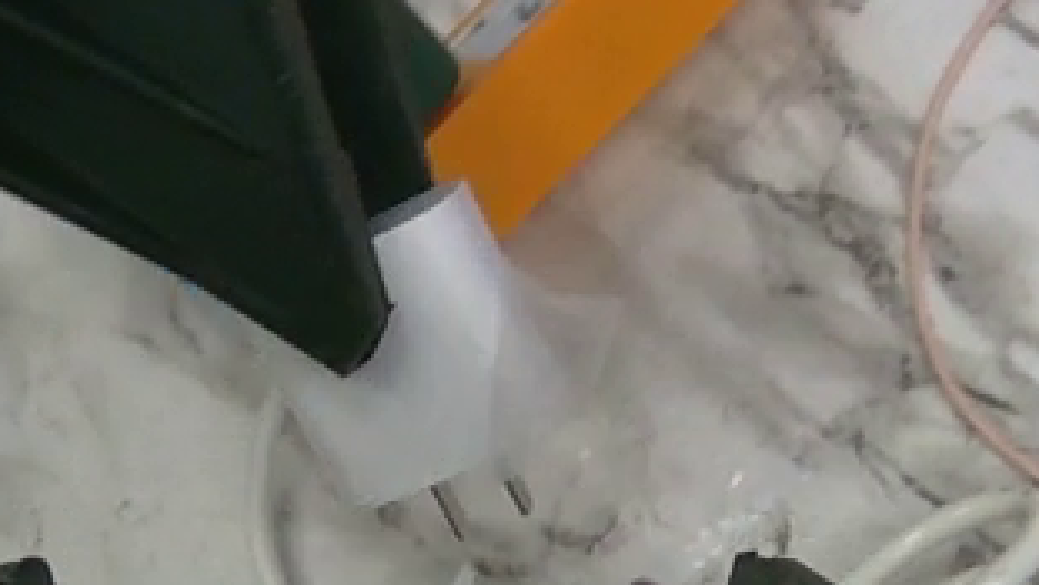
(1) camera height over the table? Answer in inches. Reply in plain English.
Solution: The camera is 12.7 in above the table.
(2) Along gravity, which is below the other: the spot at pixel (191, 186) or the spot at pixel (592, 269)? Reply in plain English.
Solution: The one that's lower is the spot at pixel (592, 269).
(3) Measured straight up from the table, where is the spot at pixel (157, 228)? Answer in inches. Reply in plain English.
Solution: Measured up from the table, the spot at pixel (157, 228) is at 6.0 in.
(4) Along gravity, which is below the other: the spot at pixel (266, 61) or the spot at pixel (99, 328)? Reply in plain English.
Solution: Of the spot at pixel (266, 61) and the spot at pixel (99, 328), the spot at pixel (99, 328) is lower.
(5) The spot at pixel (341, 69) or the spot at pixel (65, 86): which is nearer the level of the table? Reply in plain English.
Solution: Of the spot at pixel (341, 69) and the spot at pixel (65, 86), the spot at pixel (341, 69) is lower.
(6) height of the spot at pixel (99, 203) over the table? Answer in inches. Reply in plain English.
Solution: Relative to the table, the height of the spot at pixel (99, 203) is 6.2 in.
